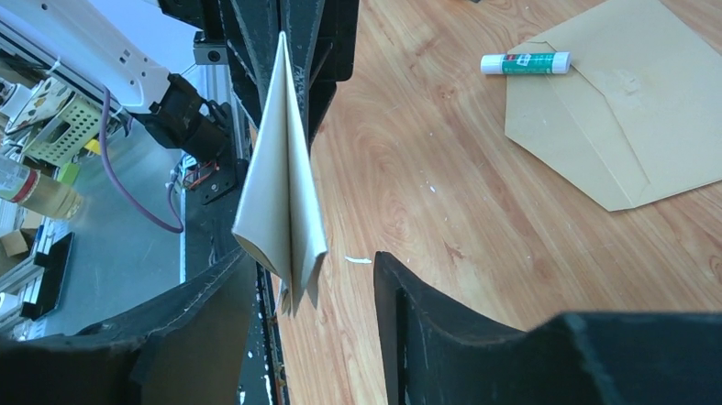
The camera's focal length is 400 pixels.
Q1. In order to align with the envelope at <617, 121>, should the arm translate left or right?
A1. right

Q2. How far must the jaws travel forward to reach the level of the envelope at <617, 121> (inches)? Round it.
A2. 8 in

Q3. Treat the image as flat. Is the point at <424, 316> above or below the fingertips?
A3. below

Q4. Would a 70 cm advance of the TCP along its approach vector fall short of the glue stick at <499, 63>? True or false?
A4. false

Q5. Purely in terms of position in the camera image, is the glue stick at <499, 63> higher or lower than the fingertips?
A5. higher

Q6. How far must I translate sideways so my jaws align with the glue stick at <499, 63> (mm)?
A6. 182 mm to the right

